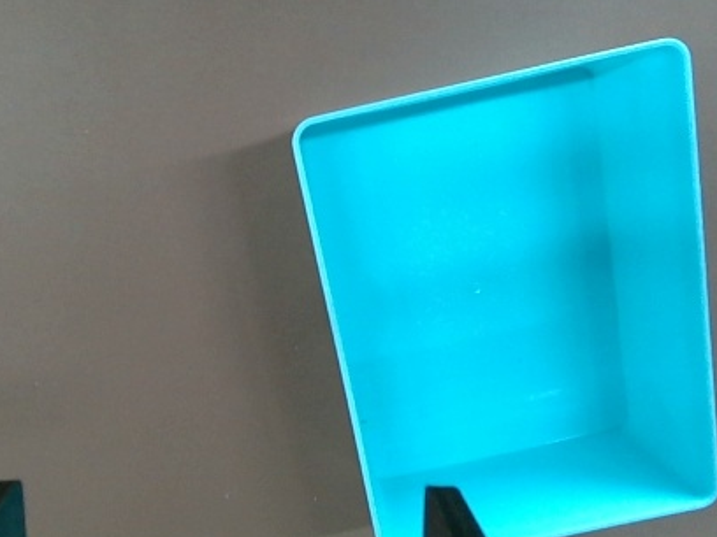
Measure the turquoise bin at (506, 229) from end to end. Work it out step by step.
Real size ~ 32.6 cm
Edges: (486, 80), (582, 530)
Size in pixels = sqrt((582 - 486)**2 + (530 - 80)**2) = 460 px
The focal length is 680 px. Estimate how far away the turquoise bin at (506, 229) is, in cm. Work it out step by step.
Depth = focal length * real size / size in pixels = 680 * 32.6 / 460 = 48.2 cm
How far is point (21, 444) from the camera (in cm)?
54.8
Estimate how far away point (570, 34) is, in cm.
49.1
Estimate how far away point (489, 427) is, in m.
0.557
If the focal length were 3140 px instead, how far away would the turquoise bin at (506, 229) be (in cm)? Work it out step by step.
Depth = focal length * real size / size in pixels = 3140 * 32.6 / 460 = 222.5 cm
